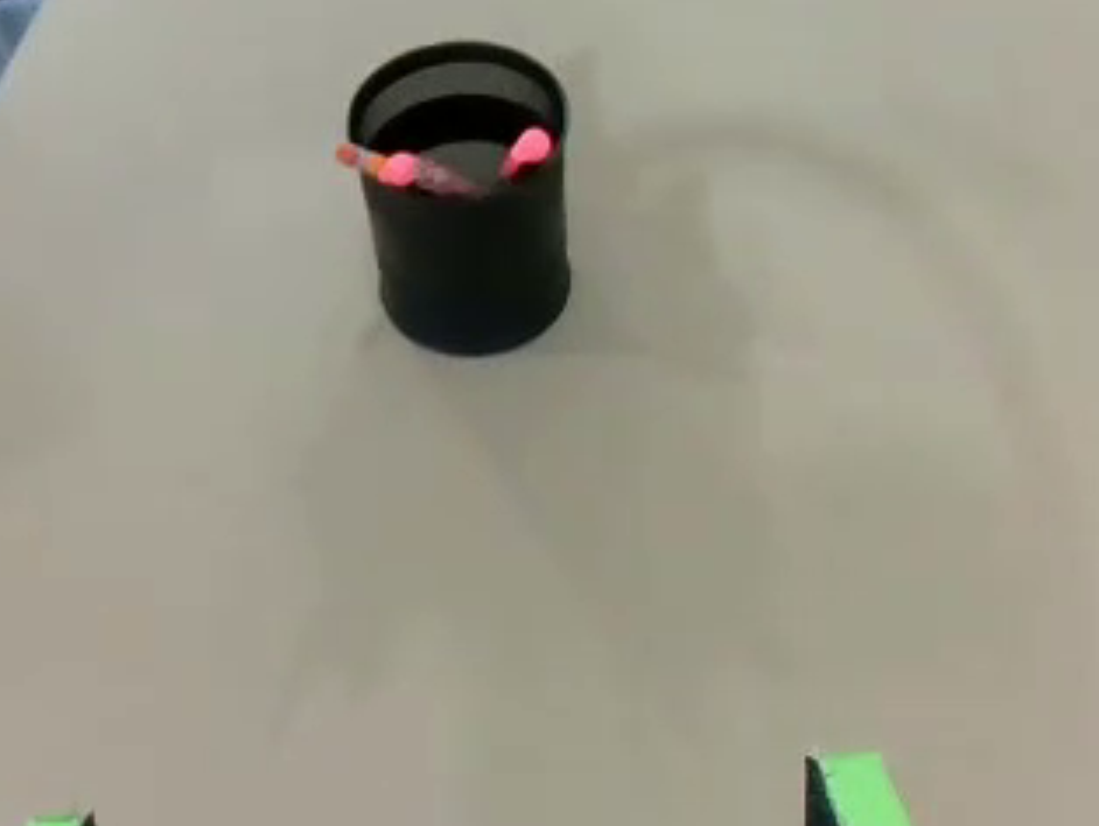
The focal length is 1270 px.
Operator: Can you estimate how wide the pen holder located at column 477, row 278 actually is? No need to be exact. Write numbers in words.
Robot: Seven centimetres.
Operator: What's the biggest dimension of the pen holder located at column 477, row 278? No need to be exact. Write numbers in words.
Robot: Thirteen centimetres.
